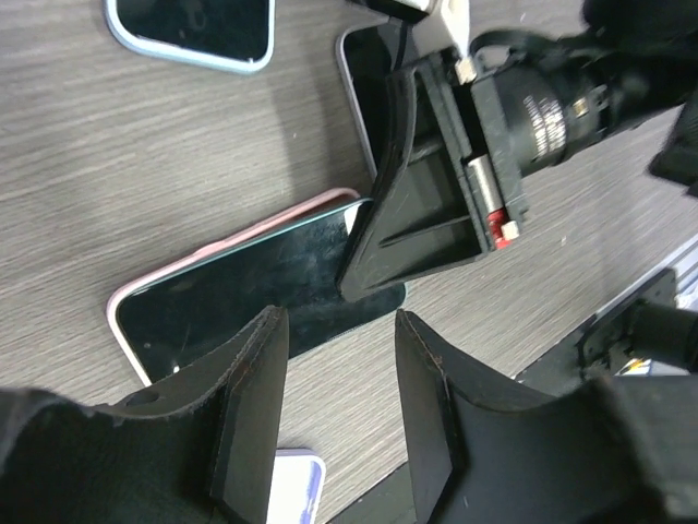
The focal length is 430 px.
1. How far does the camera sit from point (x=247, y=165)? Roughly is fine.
232 mm.
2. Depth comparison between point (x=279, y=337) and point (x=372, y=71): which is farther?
Point (x=372, y=71).
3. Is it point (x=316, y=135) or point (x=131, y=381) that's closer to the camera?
Point (x=131, y=381).
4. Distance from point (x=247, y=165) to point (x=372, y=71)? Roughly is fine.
95 mm.
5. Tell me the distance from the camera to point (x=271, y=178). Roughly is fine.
240 mm.
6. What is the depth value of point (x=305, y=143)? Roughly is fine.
248 mm.
